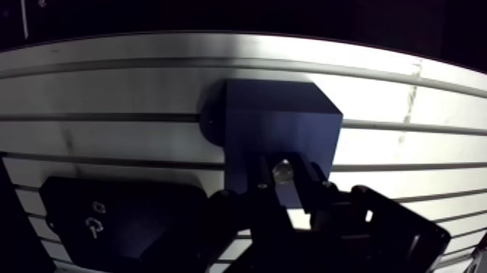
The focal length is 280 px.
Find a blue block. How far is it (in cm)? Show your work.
Position in the image: (282, 117)
Edge pixels: (225, 136), (338, 136)
Apparent size = 338 - 225 = 113 px
Real size: about 7.3 cm
Distance from the camera = focal length * real size / apparent size = 280 * 7.3 / 113 = 18.1 cm
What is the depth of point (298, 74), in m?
0.224
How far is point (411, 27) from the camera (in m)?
0.205
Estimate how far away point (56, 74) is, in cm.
21.8
